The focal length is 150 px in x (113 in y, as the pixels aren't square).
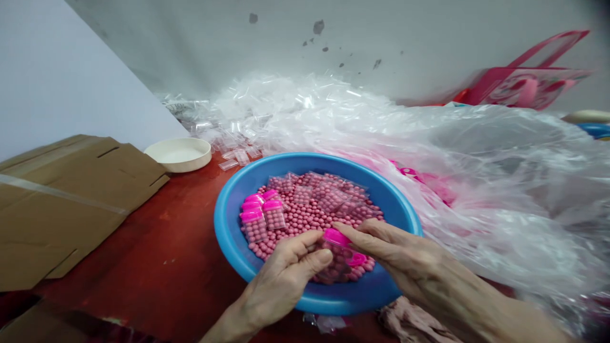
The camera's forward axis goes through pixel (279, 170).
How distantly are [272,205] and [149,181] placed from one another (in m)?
0.309

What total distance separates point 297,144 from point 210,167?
291 mm

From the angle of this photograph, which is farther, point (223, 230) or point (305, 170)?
point (305, 170)

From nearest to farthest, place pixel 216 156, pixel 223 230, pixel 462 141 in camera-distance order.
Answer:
pixel 223 230, pixel 462 141, pixel 216 156

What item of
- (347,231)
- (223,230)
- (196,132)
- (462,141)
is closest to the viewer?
(347,231)

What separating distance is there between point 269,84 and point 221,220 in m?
0.633

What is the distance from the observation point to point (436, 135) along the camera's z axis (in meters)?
0.303

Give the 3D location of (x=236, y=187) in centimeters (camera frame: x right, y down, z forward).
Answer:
(-8.5, 4.5, 29.6)

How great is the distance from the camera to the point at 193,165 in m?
0.423

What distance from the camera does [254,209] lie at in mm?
294

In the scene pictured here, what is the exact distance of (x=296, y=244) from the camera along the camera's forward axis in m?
0.154

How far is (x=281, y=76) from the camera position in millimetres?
585

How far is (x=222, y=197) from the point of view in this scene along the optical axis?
0.854 ft

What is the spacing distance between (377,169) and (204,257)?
411 mm

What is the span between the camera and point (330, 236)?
0.163 m

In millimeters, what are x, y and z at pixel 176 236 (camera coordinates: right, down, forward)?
(-212, 181, 308)

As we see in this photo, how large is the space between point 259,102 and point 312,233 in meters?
0.570

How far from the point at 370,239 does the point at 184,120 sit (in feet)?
2.531

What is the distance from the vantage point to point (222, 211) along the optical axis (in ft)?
0.799

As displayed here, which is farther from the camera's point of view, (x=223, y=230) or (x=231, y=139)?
(x=231, y=139)

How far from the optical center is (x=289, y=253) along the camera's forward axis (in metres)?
0.146

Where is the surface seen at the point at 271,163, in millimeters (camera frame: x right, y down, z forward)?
(-19, -20, 338)

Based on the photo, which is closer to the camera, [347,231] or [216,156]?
[347,231]
